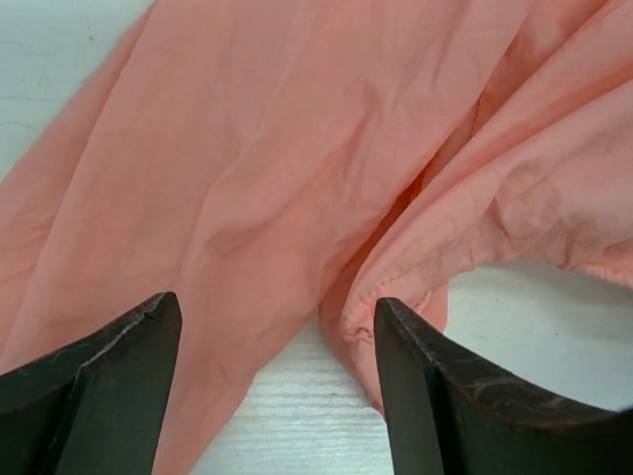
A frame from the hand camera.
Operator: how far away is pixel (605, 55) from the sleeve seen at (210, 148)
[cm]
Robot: 16.0 centimetres
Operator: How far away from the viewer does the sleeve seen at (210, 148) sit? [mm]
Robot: 205 millimetres
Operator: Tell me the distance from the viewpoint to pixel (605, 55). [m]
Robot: 0.213 metres
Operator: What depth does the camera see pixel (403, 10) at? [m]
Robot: 0.213 metres
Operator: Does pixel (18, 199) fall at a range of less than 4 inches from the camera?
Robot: No
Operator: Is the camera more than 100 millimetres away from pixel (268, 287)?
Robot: Yes
